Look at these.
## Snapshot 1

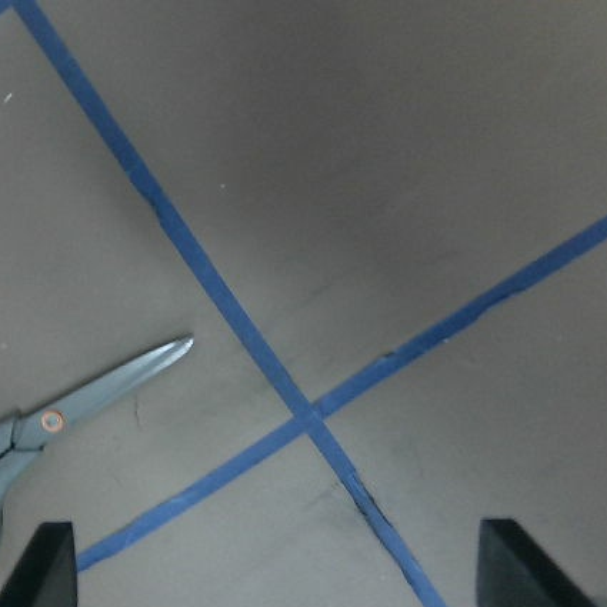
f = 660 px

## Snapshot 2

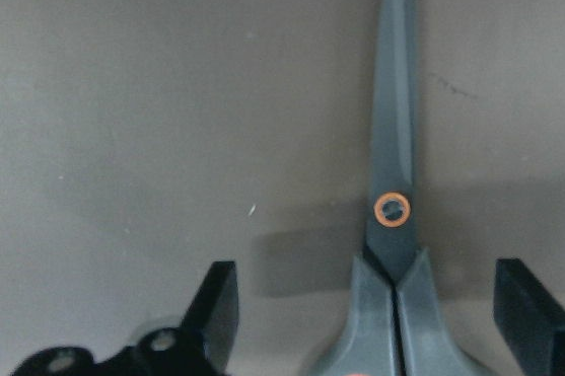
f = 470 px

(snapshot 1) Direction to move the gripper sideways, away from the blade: right.
